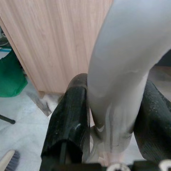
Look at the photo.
real distance the grey dustpan handle at (x=126, y=71) to the spot at (x=47, y=76): 77.3 cm
larger camera distance the grey dustpan handle at (x=126, y=71) or the spot at (x=47, y=76): the spot at (x=47, y=76)
the spot at (x=125, y=137) camera range: 7.6 cm
